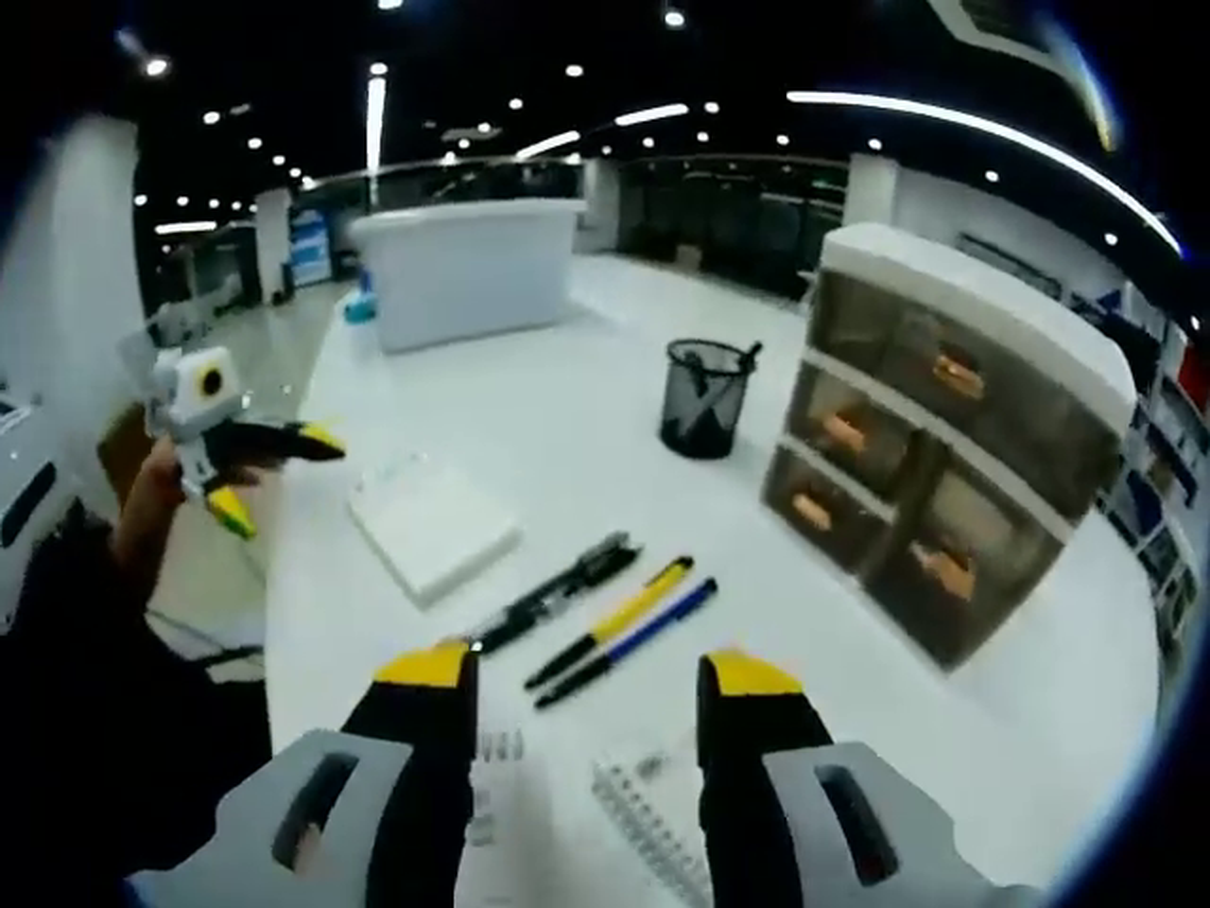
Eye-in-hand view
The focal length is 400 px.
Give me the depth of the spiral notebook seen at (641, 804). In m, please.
About 0.135 metres
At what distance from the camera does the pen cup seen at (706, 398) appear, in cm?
About 34.4 centimetres
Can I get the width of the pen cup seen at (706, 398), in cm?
About 7.5 centimetres
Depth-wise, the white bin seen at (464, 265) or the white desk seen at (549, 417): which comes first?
The white desk
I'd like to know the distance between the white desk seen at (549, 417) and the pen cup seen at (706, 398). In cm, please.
About 17.8 centimetres
